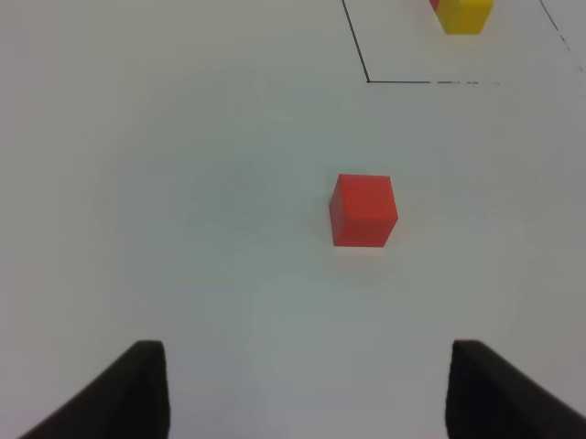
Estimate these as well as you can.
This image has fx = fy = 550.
Is the gripper's aim off the red block at [363, 209] by no more than 3.9 cm?
Nope
How far ahead of your fingertips is the red block at [363, 209], counting only the way the gripper faces? [centimetres] A rough figure will do.
25
